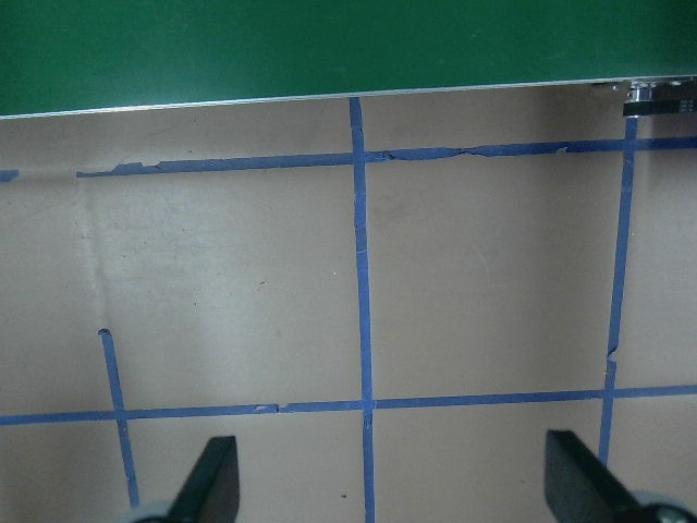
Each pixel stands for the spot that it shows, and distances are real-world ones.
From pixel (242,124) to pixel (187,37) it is 93 millimetres.
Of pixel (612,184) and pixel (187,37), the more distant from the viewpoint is pixel (612,184).
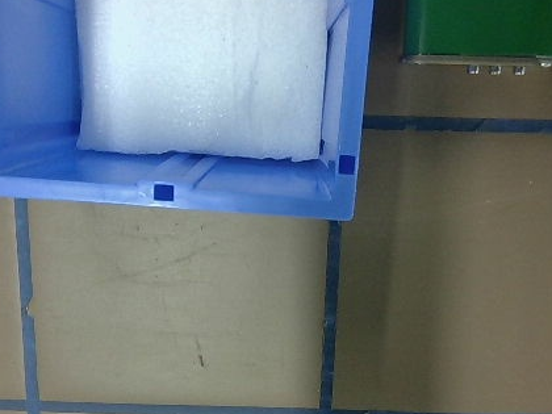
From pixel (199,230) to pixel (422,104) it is 191 millimetres.
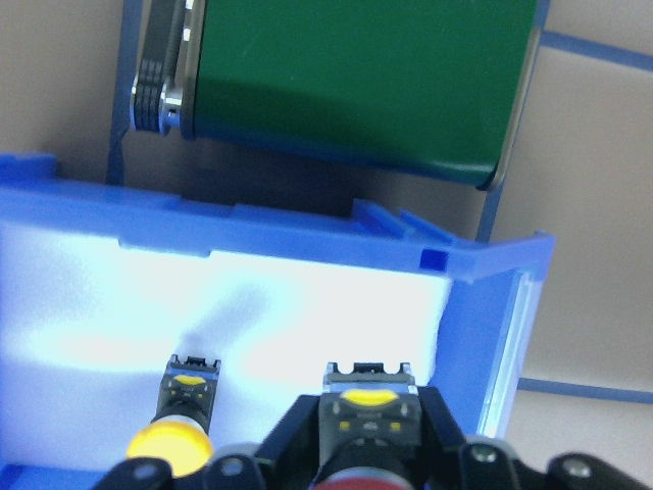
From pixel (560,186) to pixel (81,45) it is 311 millimetres.
